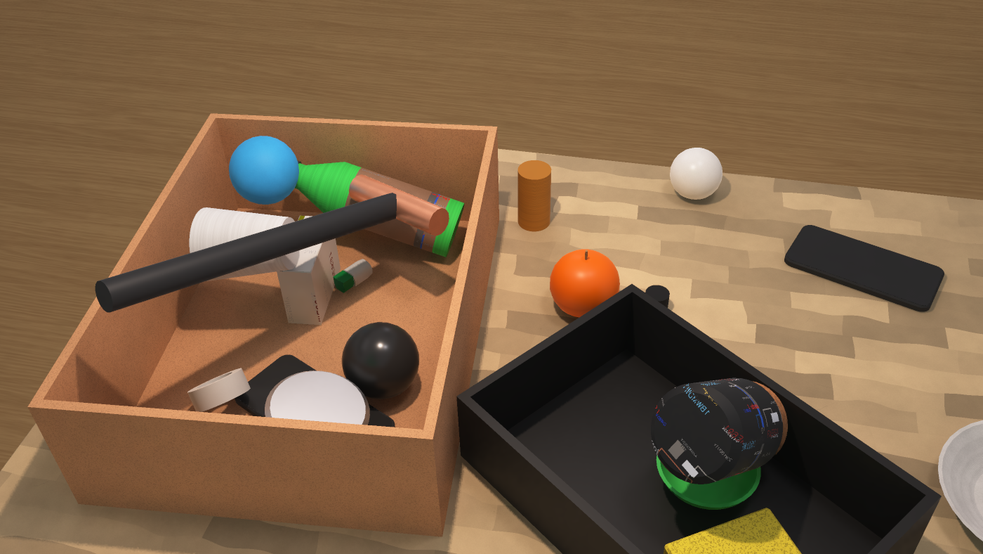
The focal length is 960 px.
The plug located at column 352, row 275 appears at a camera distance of 95.1 centimetres.
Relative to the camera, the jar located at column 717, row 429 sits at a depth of 67.6 centimetres.
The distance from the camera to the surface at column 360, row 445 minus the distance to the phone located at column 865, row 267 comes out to -27.8 centimetres.
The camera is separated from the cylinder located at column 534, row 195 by 99.6 centimetres.
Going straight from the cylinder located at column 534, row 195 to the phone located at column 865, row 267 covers 34.1 centimetres.
